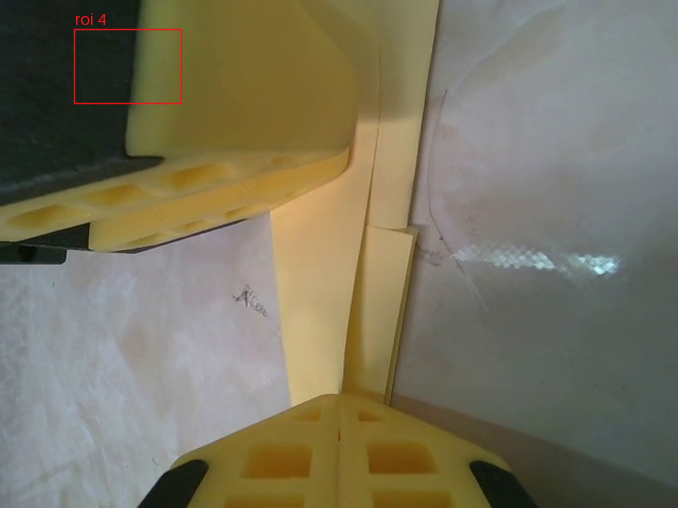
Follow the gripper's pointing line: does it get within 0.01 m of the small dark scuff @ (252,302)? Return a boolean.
False
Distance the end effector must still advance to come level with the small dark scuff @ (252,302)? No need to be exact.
0.04 m.
